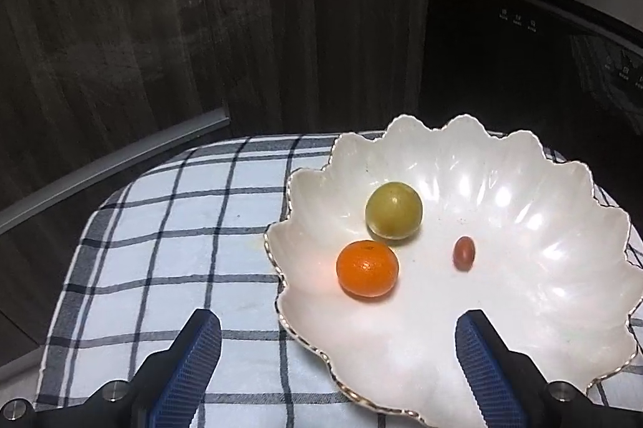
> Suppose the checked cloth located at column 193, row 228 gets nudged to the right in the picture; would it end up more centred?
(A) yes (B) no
A
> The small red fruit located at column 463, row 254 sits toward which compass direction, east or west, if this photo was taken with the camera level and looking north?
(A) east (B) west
A
